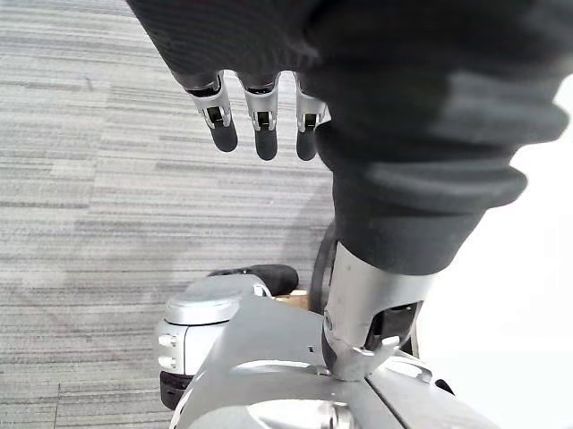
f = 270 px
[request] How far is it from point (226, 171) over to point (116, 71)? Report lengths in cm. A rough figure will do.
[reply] approx. 37 centimetres
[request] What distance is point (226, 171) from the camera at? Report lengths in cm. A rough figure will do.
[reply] approx. 63 centimetres
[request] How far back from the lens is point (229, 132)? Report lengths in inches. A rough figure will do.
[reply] approx. 7 inches
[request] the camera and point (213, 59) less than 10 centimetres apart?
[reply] yep
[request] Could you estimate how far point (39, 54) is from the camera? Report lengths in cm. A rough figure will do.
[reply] approx. 64 centimetres
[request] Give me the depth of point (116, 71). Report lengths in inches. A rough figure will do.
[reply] approx. 26 inches
